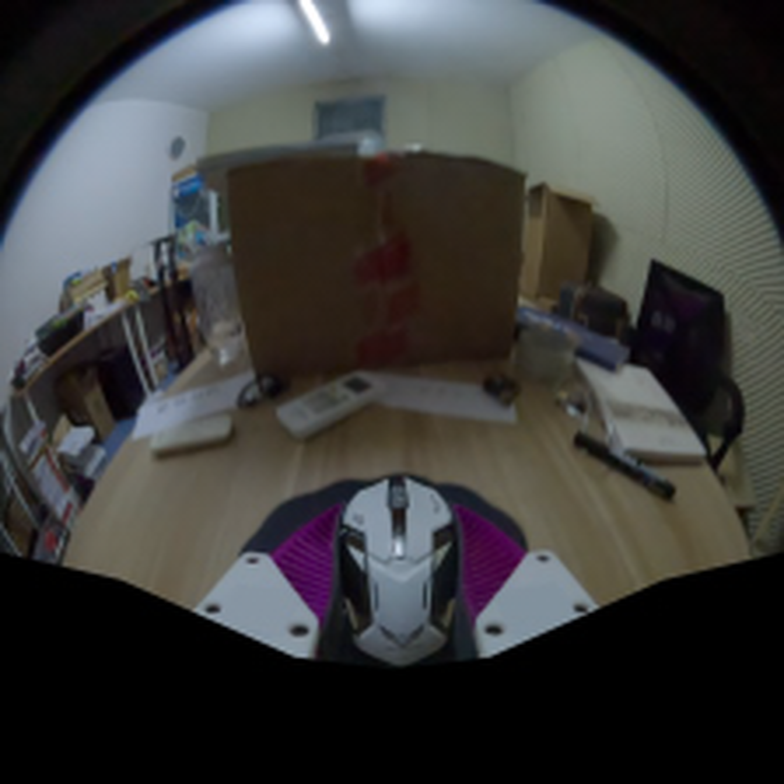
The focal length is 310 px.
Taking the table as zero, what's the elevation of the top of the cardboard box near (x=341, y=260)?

29.6 cm

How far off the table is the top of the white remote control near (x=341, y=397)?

1.7 cm

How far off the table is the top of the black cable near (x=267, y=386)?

1.5 cm

